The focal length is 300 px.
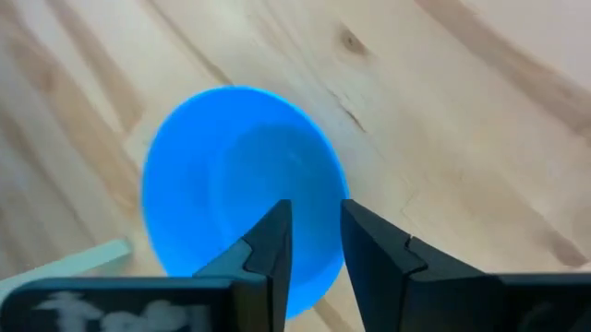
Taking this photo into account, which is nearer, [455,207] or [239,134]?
[455,207]

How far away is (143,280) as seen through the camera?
35 mm

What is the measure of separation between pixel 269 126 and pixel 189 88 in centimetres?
7.3

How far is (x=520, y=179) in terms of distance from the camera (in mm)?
142

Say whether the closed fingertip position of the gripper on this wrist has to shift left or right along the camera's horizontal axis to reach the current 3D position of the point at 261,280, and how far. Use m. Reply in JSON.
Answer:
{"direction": "left", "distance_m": 0.016}

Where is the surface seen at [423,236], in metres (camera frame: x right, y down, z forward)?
(0.070, 0.038, 0.161)

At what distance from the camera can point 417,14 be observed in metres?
0.15

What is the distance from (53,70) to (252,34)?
20.2cm

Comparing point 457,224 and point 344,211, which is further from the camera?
point 457,224

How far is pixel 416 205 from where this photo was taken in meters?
0.16

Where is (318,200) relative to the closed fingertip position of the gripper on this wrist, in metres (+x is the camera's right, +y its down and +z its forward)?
(0.004, 0.002, 0.066)

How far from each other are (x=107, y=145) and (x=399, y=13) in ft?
0.77

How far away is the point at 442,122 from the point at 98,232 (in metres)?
0.28

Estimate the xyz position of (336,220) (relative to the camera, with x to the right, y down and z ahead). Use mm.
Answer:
(24, 32, 170)

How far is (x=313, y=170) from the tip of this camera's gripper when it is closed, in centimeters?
6.7

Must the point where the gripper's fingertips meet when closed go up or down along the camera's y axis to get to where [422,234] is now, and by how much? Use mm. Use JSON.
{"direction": "down", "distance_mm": 19}

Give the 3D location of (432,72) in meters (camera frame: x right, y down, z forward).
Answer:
(0.070, -0.047, 0.152)

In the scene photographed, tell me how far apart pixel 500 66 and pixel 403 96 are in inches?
1.76

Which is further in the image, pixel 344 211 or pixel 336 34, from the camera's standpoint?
pixel 336 34

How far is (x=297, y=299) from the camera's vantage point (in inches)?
5.82

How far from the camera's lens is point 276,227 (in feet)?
0.27

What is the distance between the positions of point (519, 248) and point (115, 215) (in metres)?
0.28

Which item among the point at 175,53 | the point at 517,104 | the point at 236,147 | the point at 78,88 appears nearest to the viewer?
the point at 517,104

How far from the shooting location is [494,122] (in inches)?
5.65

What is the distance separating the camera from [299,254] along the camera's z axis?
182 millimetres

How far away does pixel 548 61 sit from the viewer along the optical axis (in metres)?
0.13

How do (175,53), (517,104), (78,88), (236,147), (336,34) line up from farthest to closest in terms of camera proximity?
(78,88), (175,53), (236,147), (336,34), (517,104)
